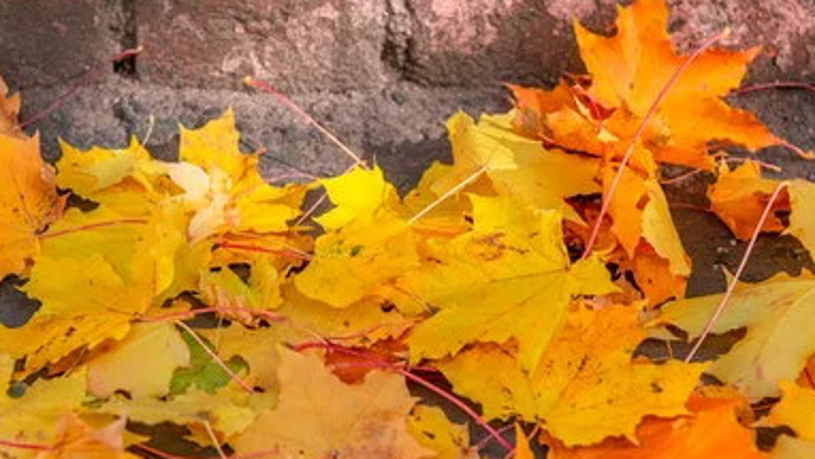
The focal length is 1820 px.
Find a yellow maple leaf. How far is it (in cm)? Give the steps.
Location: (577, 378)
Endpoints: (449, 378), (698, 378)
Size in pixels = 698 - 449 = 249 px
True size ~ 10.4 cm
Depth = focal length * true size / size in pixels = 1820 * 10.4 / 249 = 76.0 cm
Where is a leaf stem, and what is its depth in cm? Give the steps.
Location: (638, 135)
Endpoints: (583, 252), (724, 28)
Size in pixels = sqrt((724 - 583)**2 + (252 - 28)**2) = 265 px
True size ~ 12.5 cm
Depth = focal length * true size / size in pixels = 1820 * 12.5 / 265 = 85.8 cm
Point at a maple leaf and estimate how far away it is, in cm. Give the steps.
Location: (641, 92)
Endpoints: (517, 88), (781, 141)
Size in pixels = sqrt((781 - 517)**2 + (141 - 88)**2) = 269 px
True size ~ 13.6 cm
Depth = focal length * true size / size in pixels = 1820 * 13.6 / 269 = 92.0 cm
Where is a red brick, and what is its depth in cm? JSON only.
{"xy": [698, 11], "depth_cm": 97.0}
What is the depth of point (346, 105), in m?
0.98
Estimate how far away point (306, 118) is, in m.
0.98
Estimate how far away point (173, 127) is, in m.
0.97
